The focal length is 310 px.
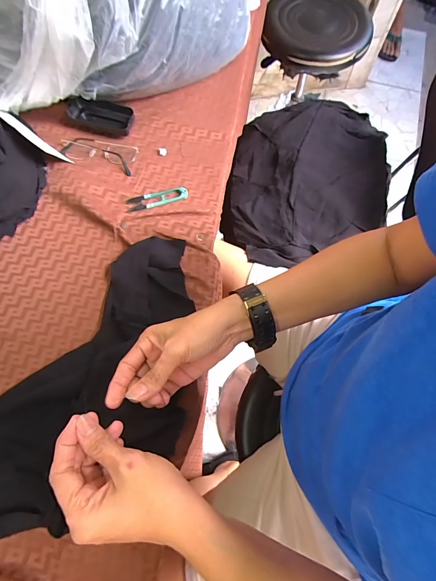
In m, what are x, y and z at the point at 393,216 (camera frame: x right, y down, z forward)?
(0.404, -0.169, 0.716)

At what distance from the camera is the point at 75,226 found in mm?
481

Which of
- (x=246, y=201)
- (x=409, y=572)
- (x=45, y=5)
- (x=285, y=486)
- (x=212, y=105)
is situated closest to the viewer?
(x=409, y=572)

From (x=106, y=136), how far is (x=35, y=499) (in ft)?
1.726

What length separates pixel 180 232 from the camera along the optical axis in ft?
1.569

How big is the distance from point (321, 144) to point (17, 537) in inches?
31.55

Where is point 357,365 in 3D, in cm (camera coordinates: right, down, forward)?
(13.8, 7.4, 30.8)

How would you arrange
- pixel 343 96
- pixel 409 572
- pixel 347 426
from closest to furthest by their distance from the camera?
1. pixel 409 572
2. pixel 347 426
3. pixel 343 96

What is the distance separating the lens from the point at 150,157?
52.7cm

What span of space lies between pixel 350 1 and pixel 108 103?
2.669ft

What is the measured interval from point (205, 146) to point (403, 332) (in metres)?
0.437

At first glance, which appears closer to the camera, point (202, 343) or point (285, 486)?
point (202, 343)

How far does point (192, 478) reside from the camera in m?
0.724

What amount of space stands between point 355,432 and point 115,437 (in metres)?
0.218

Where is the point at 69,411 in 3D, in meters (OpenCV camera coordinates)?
(-0.180, 0.146, 0.377)

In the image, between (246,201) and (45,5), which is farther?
(246,201)

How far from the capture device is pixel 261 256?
57.3cm

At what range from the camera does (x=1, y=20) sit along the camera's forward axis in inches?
16.14

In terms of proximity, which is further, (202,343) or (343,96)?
(343,96)

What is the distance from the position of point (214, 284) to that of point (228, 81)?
408mm

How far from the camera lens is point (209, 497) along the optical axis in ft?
1.683

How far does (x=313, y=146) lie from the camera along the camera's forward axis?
2.157 ft

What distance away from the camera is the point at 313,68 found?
0.856 m
